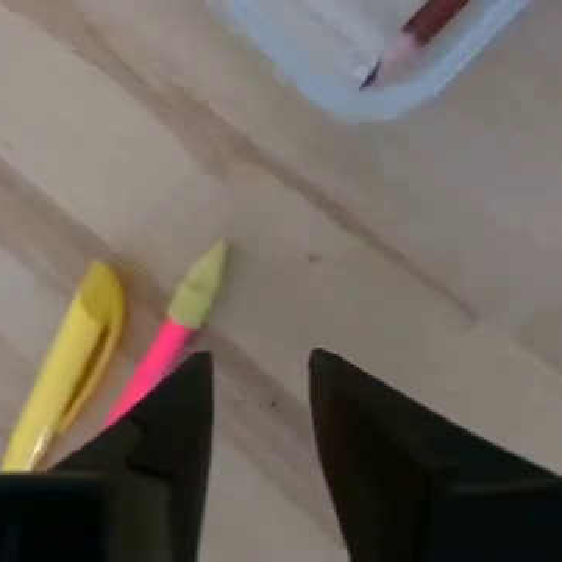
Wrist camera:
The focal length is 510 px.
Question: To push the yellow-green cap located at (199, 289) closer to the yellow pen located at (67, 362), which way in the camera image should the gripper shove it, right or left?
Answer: left

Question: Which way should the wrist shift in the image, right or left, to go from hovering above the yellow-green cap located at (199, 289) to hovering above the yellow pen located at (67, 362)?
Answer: left

